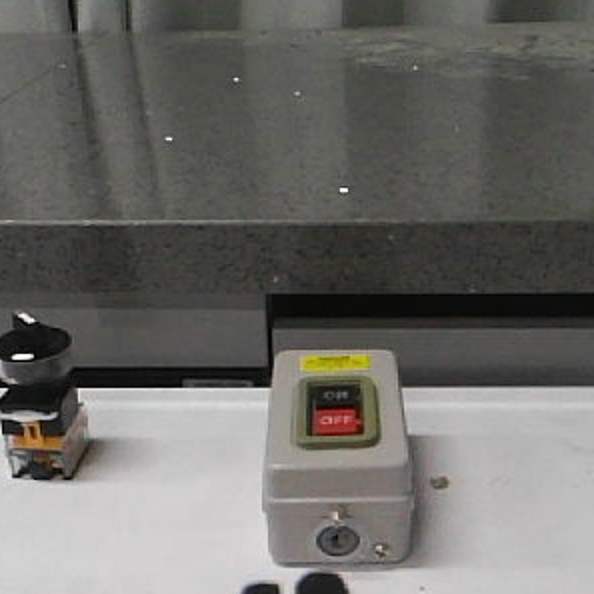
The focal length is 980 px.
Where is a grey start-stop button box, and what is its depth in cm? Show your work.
Pixel: (337, 457)
Opposite edges: (267, 457), (409, 457)
Size in the image = 409 - 267 = 142 px
True size: about 5.4 cm
Distance from the camera = focal length * true size / size in the image = 980 * 5.4 / 142 = 37.3 cm
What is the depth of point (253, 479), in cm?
45.5
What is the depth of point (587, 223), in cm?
46.9
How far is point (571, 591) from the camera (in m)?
0.38
